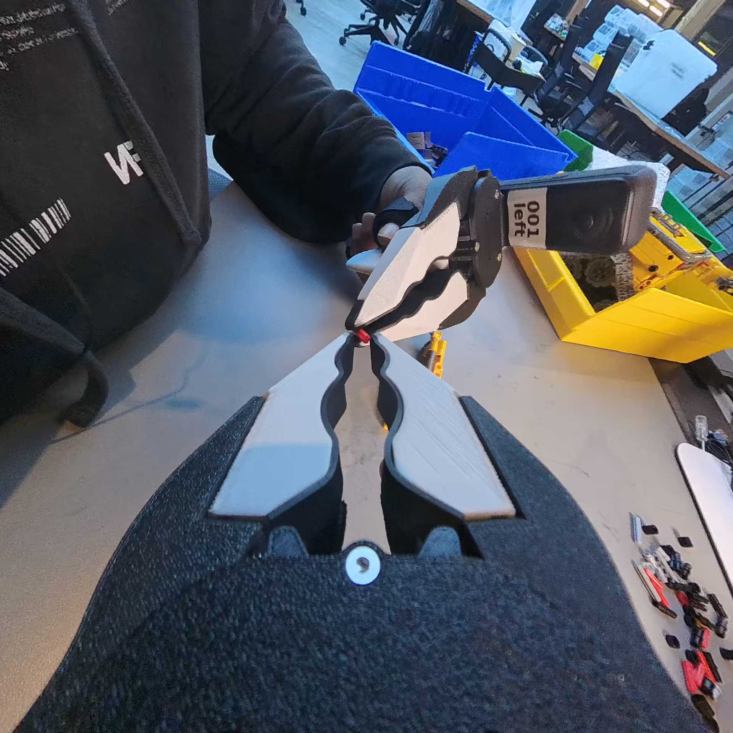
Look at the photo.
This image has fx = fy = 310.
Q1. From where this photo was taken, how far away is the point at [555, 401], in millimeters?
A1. 315mm

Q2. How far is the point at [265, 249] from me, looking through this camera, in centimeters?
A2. 28.1cm

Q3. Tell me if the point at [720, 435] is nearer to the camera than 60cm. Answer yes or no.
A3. yes

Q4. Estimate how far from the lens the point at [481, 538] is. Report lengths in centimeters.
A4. 5.9cm

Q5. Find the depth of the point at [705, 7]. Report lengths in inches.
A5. 128.6in

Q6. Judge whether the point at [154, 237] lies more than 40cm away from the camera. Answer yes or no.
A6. no

